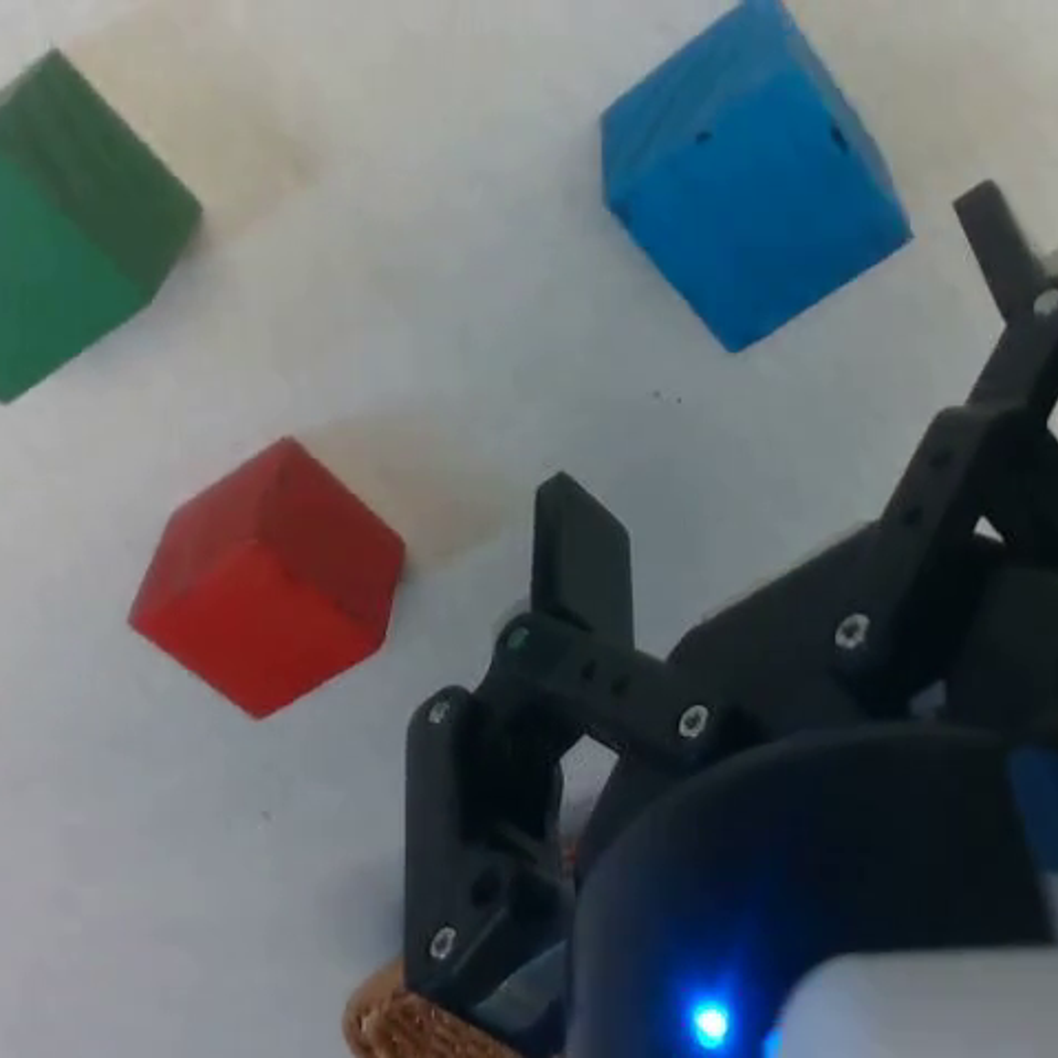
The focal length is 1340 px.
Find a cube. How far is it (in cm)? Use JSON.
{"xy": [746, 175], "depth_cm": 28.2}
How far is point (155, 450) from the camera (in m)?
0.388
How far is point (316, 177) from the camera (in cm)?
33.6
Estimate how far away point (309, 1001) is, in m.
0.568
